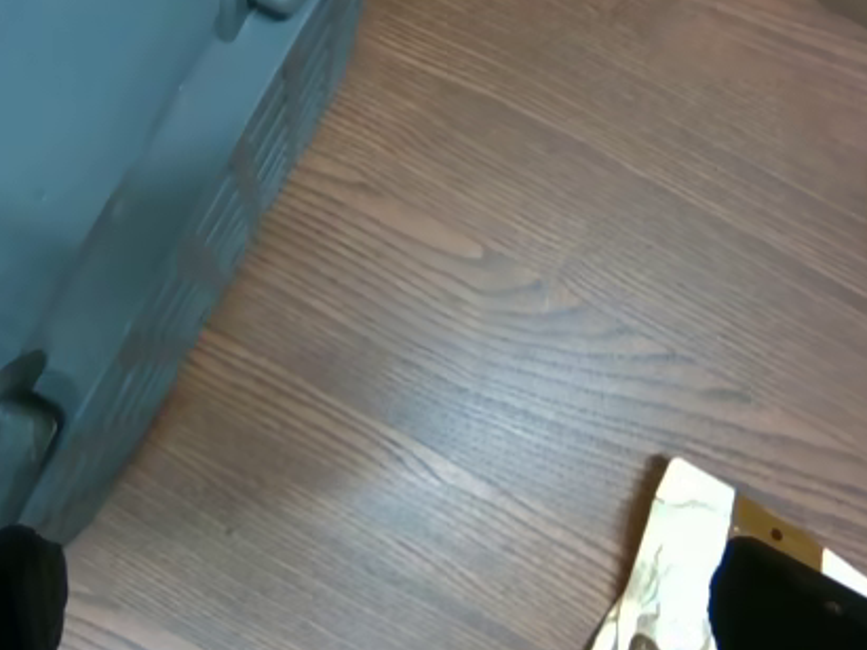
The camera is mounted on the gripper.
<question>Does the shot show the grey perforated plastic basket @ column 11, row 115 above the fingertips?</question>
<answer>Yes</answer>
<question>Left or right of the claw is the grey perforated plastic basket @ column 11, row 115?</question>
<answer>Left</answer>
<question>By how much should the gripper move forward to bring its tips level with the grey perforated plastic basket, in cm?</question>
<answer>34.3 centimeters</answer>
